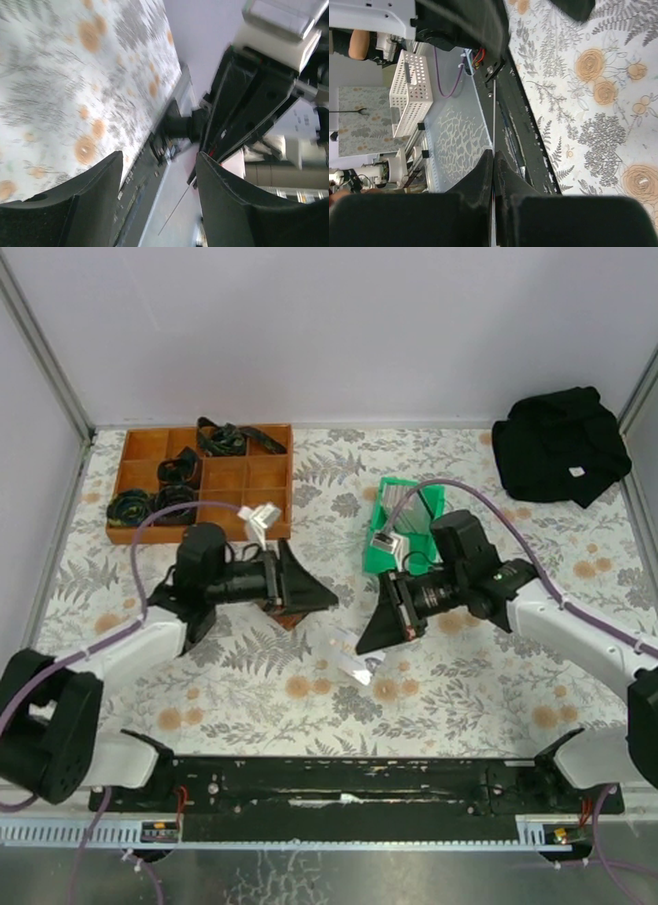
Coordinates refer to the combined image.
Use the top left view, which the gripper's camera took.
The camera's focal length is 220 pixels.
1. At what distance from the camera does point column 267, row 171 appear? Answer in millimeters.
4392 millimeters
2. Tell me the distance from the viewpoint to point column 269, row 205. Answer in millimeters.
62 millimeters
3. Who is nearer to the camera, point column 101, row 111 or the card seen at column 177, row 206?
point column 101, row 111
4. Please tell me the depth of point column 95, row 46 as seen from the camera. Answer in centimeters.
35.3 centimeters
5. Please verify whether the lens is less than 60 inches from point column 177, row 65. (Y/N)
Y
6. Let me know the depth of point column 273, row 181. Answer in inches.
169.2 inches
